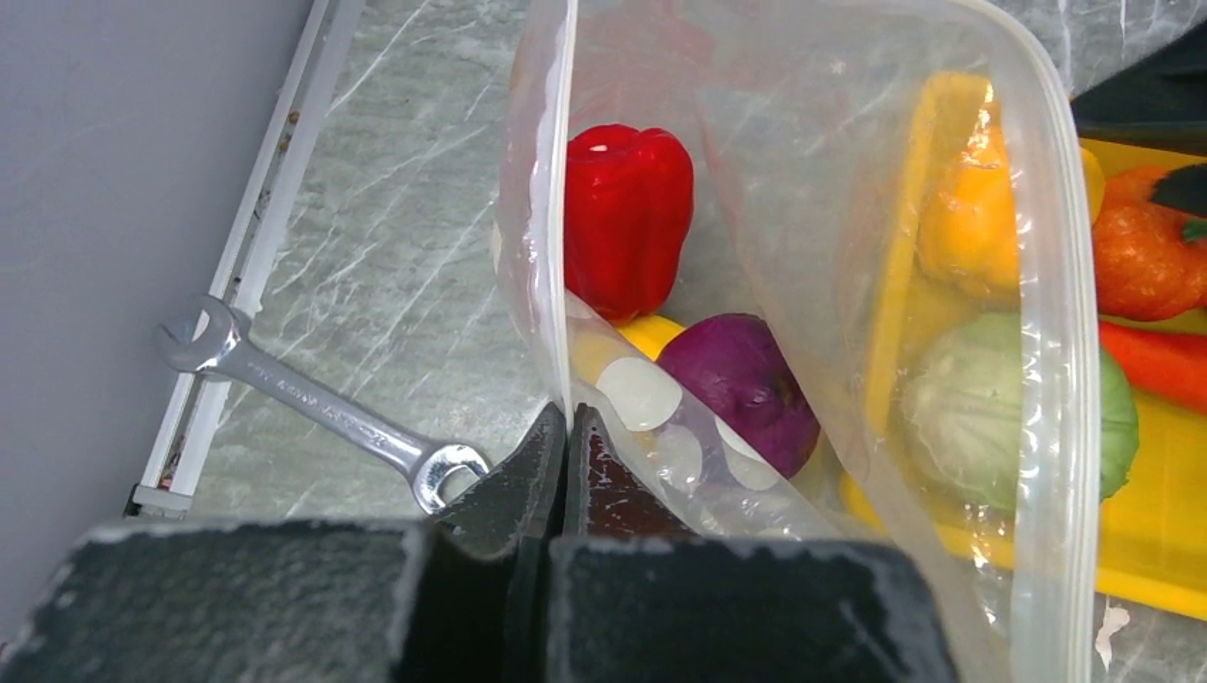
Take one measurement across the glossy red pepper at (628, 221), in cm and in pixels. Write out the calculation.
Real size ~ 9.1 cm
Opposite edges: (624, 322), (632, 129)
Size in pixels = sqrt((632 - 624)**2 + (322 - 129)**2) = 193 px
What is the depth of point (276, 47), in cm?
42.3
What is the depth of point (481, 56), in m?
0.407
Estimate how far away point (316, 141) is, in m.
0.396
